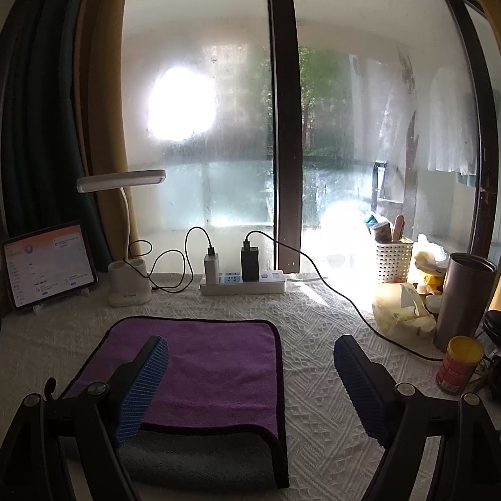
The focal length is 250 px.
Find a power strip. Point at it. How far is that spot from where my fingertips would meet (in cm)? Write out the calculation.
Where the fingertips would meet: pixel (253, 337), depth ~ 12.9 cm
Power strip: pixel (271, 282), depth ~ 54.5 cm
Ahead = object depth - fingertip depth = 54.5 - 12.9 = 41.6 cm
Right of the fingertips ~ 4.1 cm
Down from the fingertips ~ -0.6 cm
Distance = sqrt(ahead**2 + right**2 + down**2) = sqrt(41.6**2 + 4.1**2 + (-0.6)**2) = 41.8 cm
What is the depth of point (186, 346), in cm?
37.2
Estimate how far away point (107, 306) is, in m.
0.48
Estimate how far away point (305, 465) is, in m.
0.19
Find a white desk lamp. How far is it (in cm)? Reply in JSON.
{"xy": [130, 287], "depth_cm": 52.4}
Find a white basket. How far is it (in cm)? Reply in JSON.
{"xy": [392, 256], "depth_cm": 49.2}
